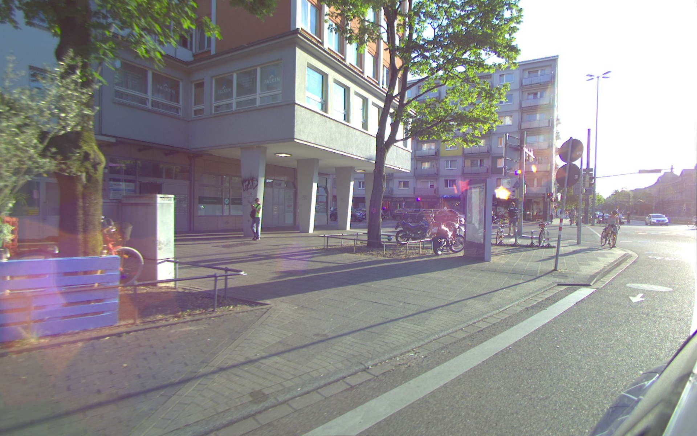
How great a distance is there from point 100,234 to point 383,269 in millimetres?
5555

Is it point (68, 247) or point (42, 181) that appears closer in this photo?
point (68, 247)

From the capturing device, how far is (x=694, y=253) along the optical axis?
12738 mm

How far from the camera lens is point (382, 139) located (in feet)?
42.0

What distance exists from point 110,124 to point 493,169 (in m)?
47.1

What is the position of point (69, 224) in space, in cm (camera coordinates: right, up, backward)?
(-370, -14, -486)

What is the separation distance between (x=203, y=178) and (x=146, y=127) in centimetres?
435

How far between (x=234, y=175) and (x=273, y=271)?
46.2 feet

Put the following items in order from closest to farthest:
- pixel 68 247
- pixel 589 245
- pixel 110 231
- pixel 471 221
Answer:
pixel 68 247 < pixel 110 231 < pixel 471 221 < pixel 589 245

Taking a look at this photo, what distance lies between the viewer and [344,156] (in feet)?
63.4

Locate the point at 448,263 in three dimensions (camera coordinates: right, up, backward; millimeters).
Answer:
(2729, -1251, -9384)

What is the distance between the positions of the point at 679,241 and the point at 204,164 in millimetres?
23412

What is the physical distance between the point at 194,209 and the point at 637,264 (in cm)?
1802

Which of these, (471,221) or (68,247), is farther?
(471,221)

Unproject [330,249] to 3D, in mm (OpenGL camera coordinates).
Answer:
(-438, -1146, -11899)

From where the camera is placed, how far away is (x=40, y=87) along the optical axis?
3.57 meters

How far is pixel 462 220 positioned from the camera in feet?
39.8

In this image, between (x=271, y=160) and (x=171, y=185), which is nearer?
(x=171, y=185)

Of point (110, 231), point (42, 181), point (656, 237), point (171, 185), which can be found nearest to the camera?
point (110, 231)

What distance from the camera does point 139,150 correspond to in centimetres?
1616

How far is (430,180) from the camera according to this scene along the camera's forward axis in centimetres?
5596

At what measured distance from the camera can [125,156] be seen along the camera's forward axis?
616 inches

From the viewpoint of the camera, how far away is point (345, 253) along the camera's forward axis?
11128mm
